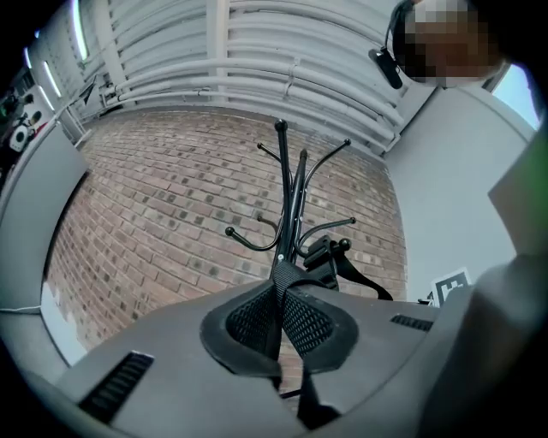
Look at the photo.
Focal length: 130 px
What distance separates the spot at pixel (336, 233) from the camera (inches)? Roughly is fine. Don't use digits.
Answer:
Twenty-four inches
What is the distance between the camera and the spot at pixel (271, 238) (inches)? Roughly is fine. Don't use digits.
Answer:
Twenty-two inches
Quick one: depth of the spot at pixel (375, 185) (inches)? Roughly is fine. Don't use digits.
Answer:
Thirty-four inches
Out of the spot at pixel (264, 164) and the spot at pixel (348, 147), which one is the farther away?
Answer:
The spot at pixel (348, 147)
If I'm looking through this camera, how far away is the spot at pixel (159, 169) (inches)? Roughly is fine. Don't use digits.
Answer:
Twenty-four inches
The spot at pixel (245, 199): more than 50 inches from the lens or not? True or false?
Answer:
False
